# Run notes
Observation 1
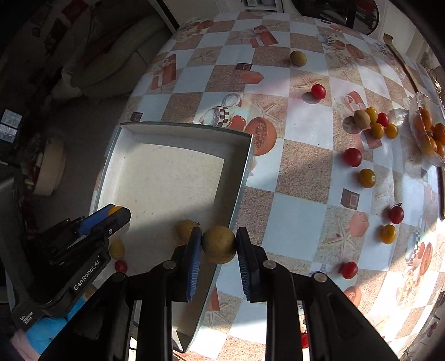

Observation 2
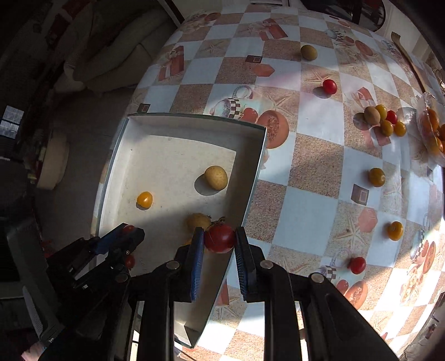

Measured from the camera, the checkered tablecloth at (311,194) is 170 mm away.
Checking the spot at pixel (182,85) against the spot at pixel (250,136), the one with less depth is the spot at pixel (250,136).
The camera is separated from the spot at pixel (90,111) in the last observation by 1348 mm.
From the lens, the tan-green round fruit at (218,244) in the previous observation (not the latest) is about 106 mm away.
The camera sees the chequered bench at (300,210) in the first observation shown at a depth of 172 mm.
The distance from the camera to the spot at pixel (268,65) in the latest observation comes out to 203 mm.
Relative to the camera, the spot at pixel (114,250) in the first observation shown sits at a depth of 208 mm.
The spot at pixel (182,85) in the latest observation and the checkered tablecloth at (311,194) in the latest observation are 256 mm apart.
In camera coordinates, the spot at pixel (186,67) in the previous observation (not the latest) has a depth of 260 mm.
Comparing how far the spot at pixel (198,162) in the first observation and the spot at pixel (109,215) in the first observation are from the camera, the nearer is the spot at pixel (109,215) in the first observation.
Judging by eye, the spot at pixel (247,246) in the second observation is 92 mm from the camera.
